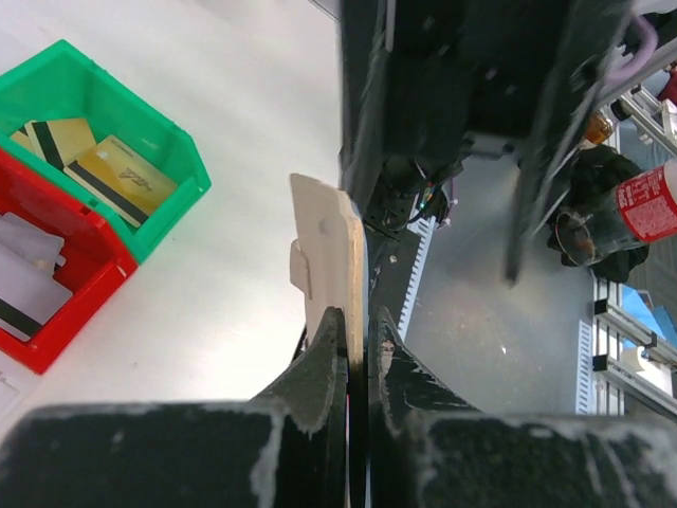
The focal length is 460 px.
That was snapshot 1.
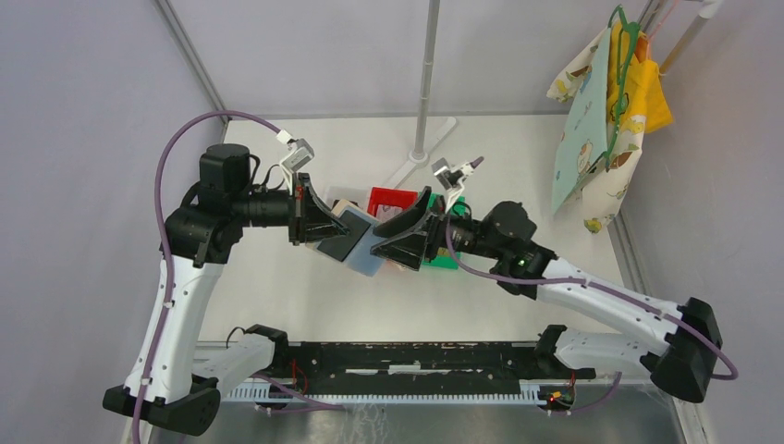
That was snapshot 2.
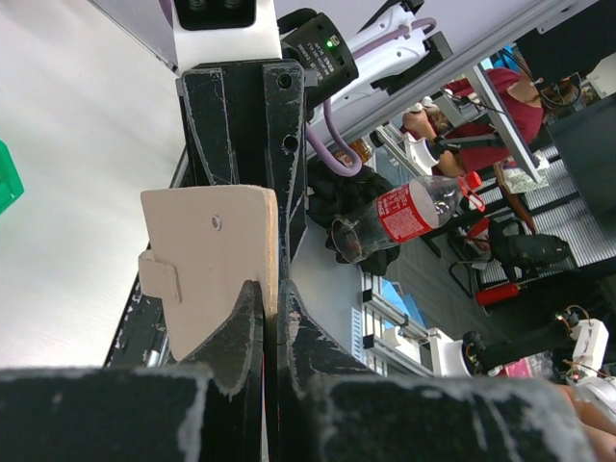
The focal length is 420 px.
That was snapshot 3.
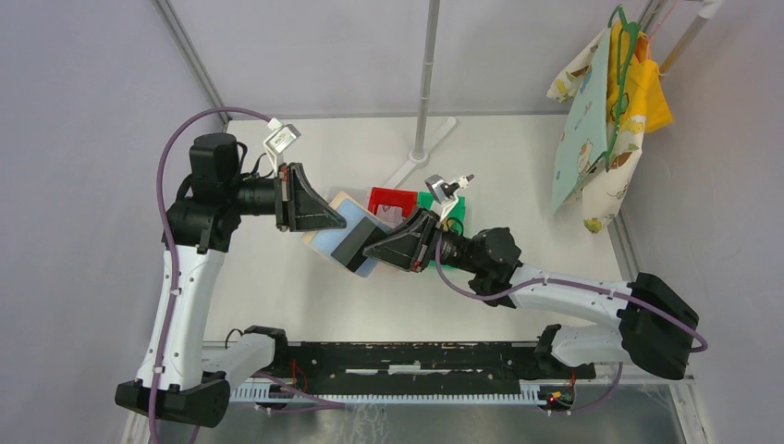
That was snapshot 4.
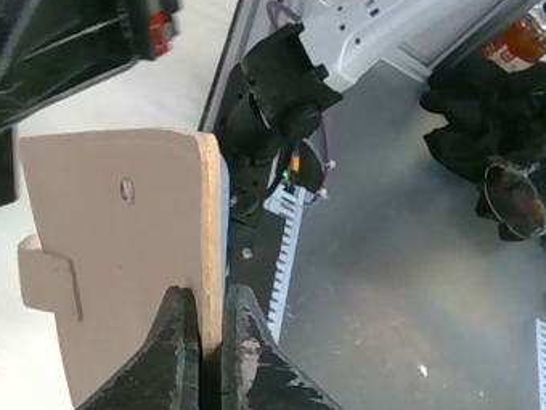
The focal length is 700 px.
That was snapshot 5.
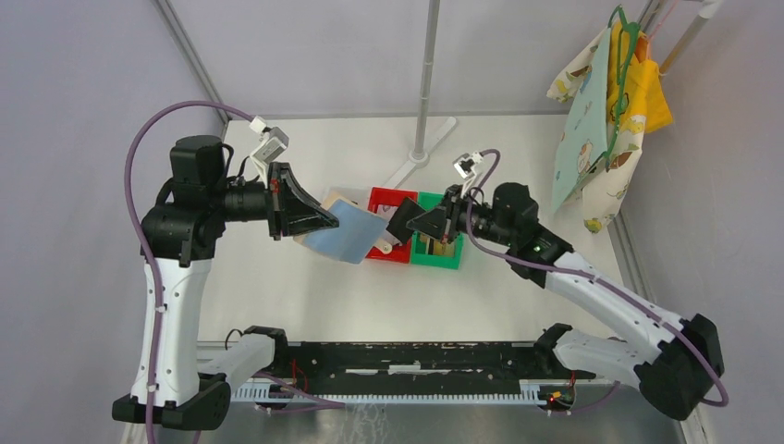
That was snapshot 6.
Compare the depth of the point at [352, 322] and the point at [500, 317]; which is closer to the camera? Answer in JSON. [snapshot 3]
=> {"answer": "point at [352, 322]"}
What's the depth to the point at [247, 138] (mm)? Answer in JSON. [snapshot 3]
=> {"answer_mm": 226}
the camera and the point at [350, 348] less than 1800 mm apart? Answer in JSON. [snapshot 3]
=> {"answer": true}
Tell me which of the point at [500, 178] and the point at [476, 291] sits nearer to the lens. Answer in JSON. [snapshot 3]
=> {"answer": "point at [500, 178]"}
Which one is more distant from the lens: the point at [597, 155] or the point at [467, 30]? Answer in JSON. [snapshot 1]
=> {"answer": "point at [597, 155]"}
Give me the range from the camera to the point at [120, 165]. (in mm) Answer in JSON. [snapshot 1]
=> {"answer_mm": 487}
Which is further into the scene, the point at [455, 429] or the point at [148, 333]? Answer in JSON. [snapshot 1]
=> {"answer": "point at [148, 333]"}
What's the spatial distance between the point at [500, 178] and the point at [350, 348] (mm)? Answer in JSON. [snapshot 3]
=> {"answer_mm": 2773}
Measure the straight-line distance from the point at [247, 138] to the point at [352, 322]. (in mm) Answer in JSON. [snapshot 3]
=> {"answer_mm": 716}
